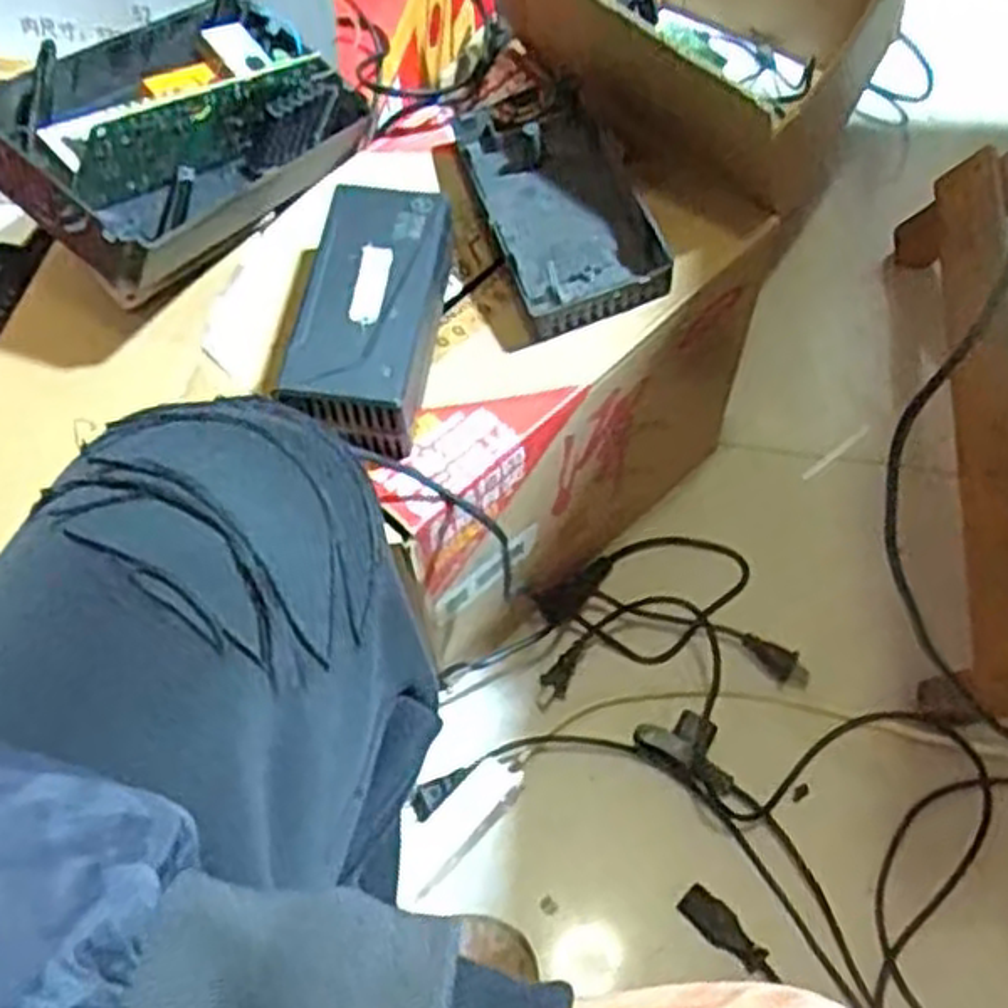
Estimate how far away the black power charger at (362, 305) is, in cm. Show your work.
Opposite edges: (419, 191), (355, 446)
Actual size ≈ 15.2 cm
Size in the image = √((419 - 355)² + (446 - 191)²) = 263 px
Focal length ≈ 1060 px
Distance = focal length × actual size / size in the image = 1060 × 15.2 / 263 = 61.3 cm
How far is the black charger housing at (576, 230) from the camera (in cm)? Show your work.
Opposite edges: (476, 110), (570, 332)
Actual size ≈ 15.6 cm
Size in the image = √((570 - 476)² + (332 - 110)²) = 241 px
Distance = focal length × actual size / size in the image = 1060 × 15.6 / 241 = 68.6 cm
